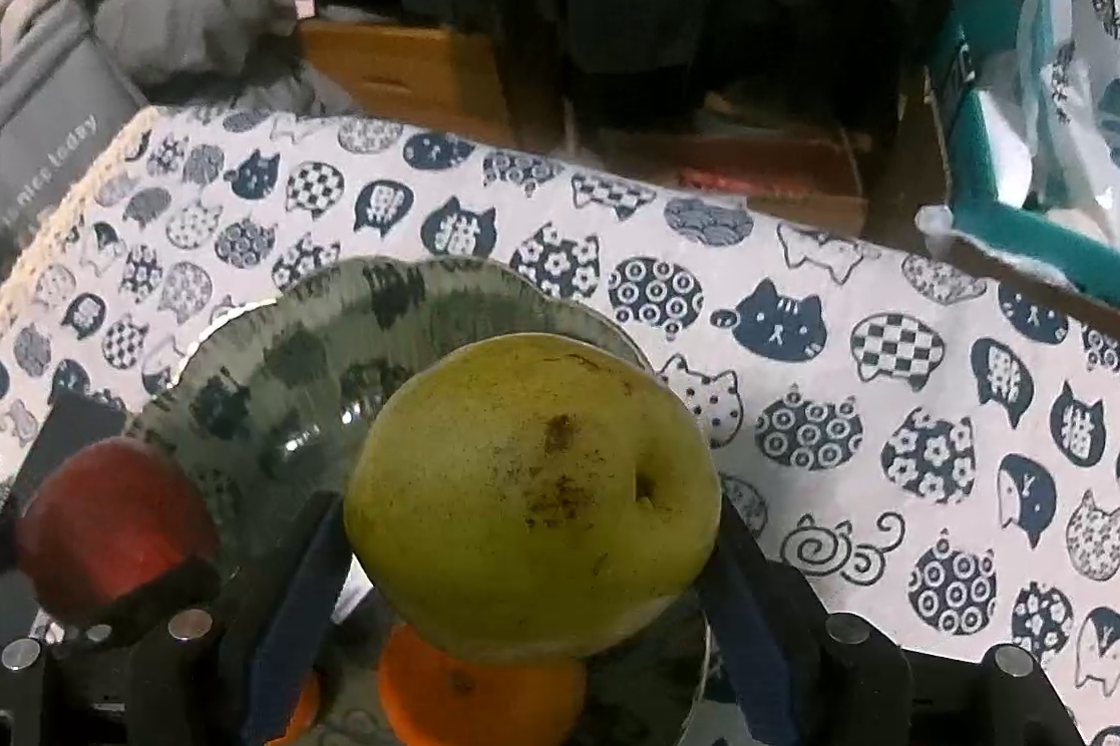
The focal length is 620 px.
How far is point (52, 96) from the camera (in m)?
0.38
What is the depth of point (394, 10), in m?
0.74
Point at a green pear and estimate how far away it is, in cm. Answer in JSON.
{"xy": [534, 497], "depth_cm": 8.2}
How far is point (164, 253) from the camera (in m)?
0.34
